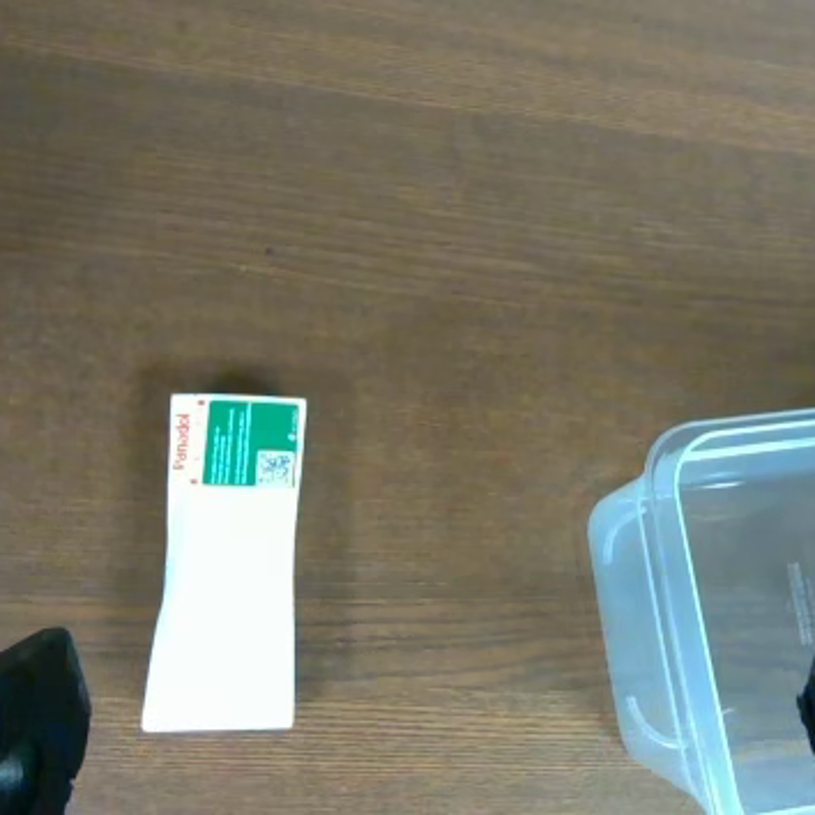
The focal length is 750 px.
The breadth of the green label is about 3.3cm.
